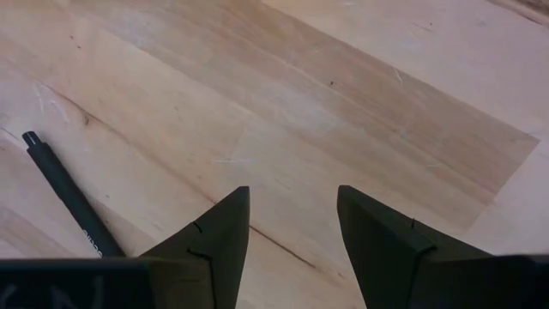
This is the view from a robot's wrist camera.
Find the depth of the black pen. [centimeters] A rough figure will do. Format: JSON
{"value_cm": 16}

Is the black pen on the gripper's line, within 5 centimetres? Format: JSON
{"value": false}

